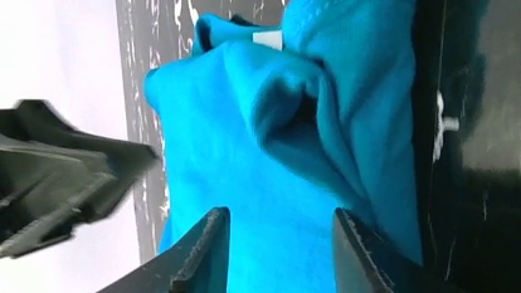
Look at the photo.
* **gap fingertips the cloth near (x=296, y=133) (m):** 0.030
